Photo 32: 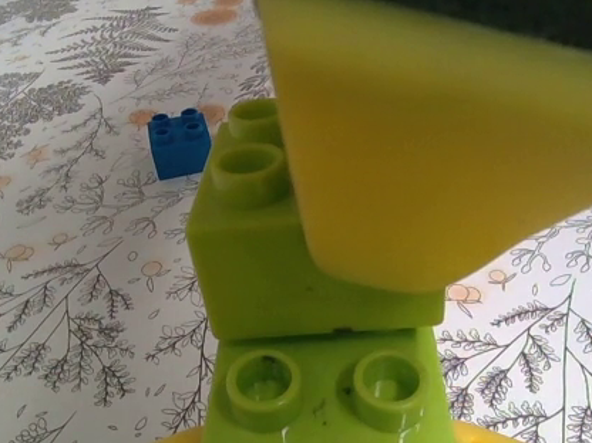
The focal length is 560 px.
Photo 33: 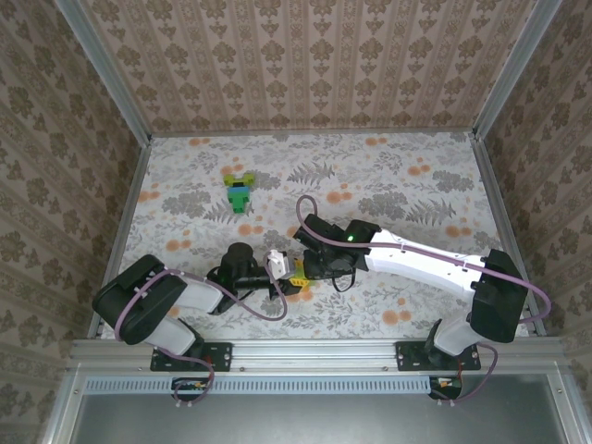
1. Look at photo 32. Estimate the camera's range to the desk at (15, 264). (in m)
around 0.257 m
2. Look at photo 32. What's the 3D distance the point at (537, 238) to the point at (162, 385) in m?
around 0.172 m
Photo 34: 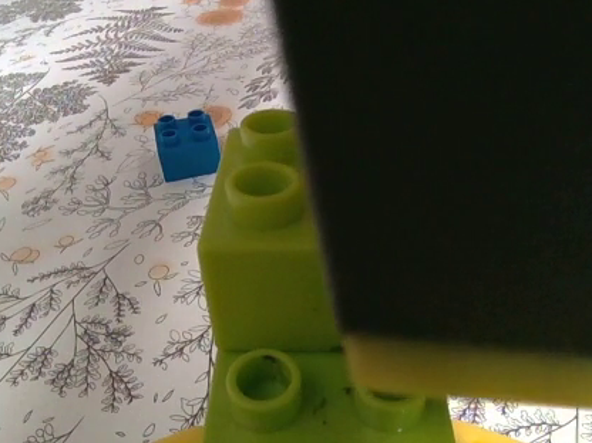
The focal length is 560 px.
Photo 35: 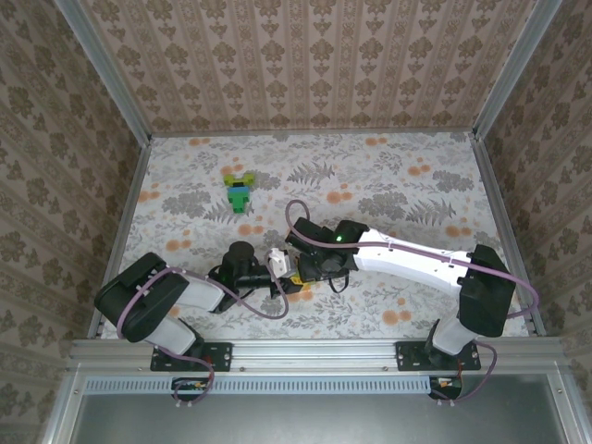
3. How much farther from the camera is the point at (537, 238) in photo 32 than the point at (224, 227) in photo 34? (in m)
0.177 m
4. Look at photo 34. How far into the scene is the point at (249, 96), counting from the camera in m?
around 0.372 m
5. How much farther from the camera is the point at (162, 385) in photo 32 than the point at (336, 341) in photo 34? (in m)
0.126 m
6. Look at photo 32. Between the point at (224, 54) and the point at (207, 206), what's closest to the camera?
the point at (207, 206)
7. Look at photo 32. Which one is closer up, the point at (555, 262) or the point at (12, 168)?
the point at (555, 262)
